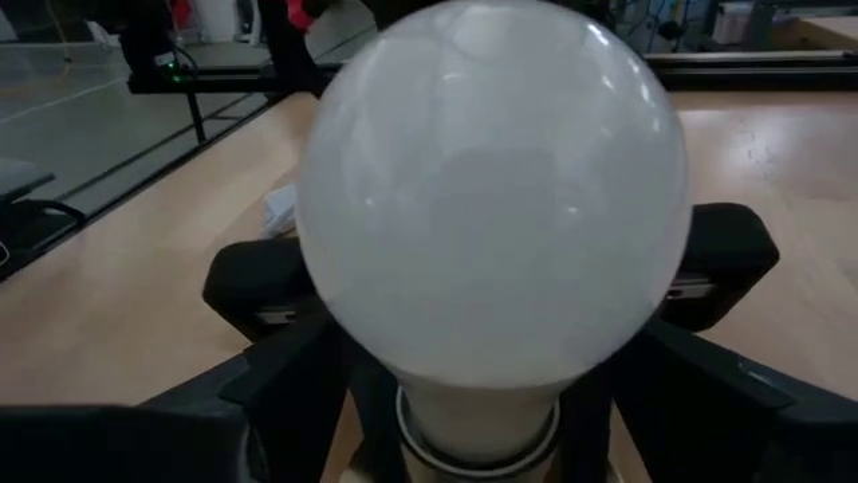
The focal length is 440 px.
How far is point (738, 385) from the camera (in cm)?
6.4
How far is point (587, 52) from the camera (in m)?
0.064
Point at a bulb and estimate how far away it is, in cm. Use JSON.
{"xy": [495, 201], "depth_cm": 5.7}
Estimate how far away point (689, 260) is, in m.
0.137
